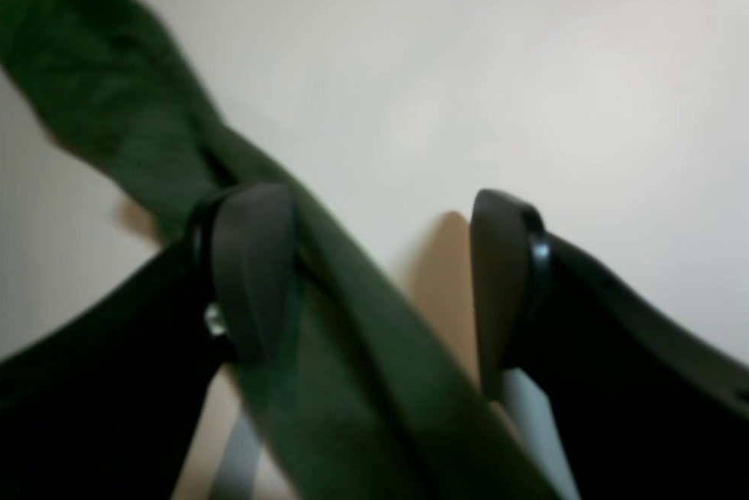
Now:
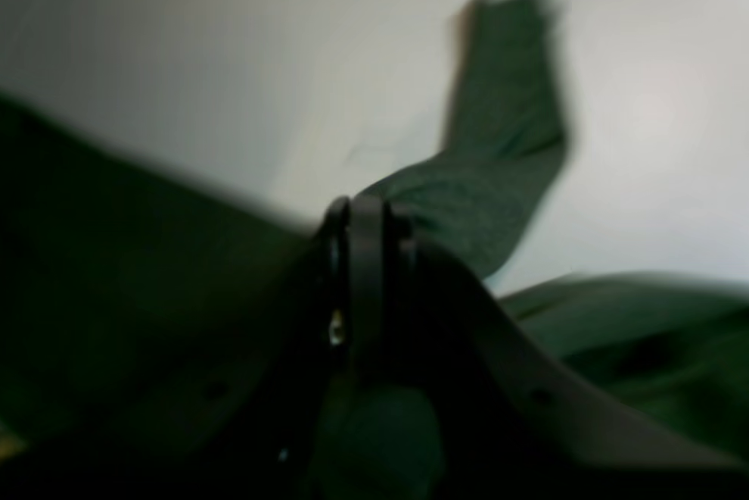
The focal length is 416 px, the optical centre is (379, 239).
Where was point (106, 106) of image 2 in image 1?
out of view
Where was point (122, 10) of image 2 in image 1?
out of view
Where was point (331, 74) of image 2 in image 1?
[54, 282]
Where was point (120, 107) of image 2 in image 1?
out of view
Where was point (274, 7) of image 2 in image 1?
out of view
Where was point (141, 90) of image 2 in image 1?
out of view
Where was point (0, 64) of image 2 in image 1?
out of view
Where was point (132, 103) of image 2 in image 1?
out of view
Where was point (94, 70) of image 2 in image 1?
out of view
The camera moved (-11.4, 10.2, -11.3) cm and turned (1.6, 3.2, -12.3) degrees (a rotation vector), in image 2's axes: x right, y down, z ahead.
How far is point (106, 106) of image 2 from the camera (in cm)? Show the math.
Match in image 1: out of view, so can't triangulate
Depth ≈ 31.2 cm
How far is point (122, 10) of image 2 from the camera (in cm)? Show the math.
Match in image 1: out of view, so can't triangulate
Depth ≈ 33.4 cm
